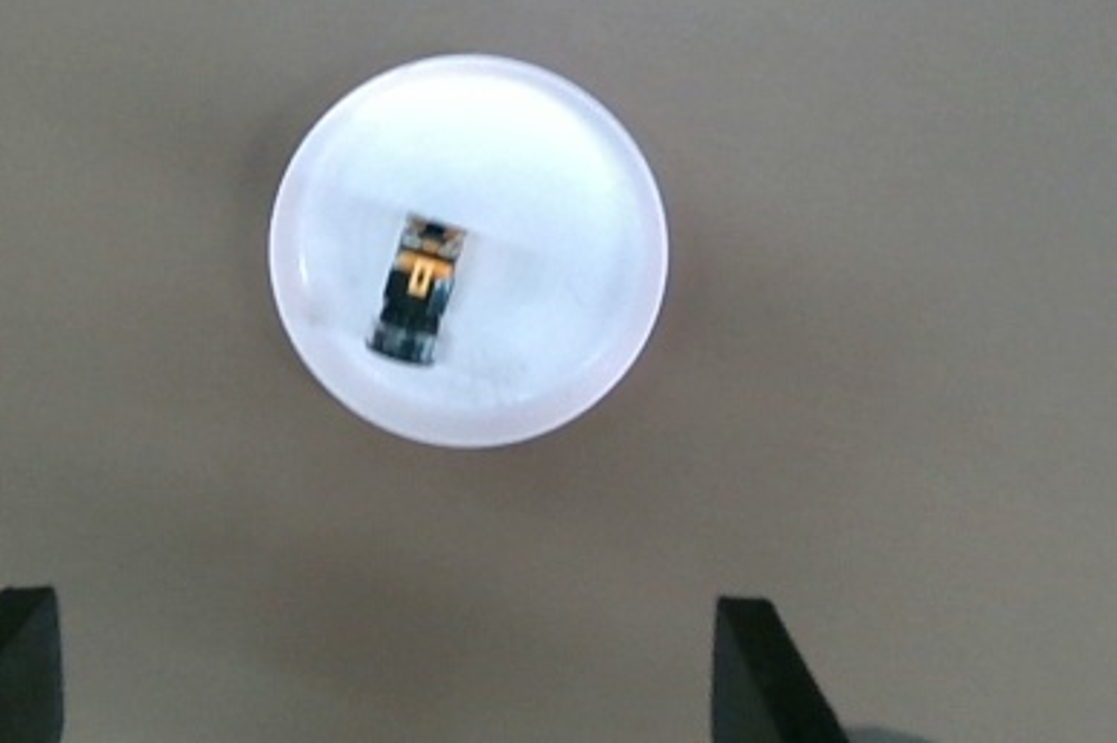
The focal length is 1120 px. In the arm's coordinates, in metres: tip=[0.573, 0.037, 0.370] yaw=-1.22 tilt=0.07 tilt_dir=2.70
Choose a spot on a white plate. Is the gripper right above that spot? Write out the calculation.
White plate: at (479, 142)
Spot straight below the gripper: (479, 214)
Error right in the picture ≈ 0.001 m
Error up in the picture ≈ 0.034 m
Picture right, in the arm's axes = (cos(yaw), sin(yaw)) = (cos(-1.22), sin(-1.22)) = (0.344, -0.939)
Picture up, in the arm's axes = (-sin(yaw), cos(yaw)) = (0.939, 0.344)
Move = error right × picture right + error up × picture up = 0.001 × (0.344, -0.939) + 0.034 × (0.939, 0.344) = (0.032, 0.011) m
Goal = tip + move = (0.573, 0.037) + (0.032, 0.011) = (0.605, 0.048) m
Length of the move = √(0.032² + 0.011²) = 0.034 m
Lined up (within 0.02 m)? 0.034 ≥ 0.02, so no
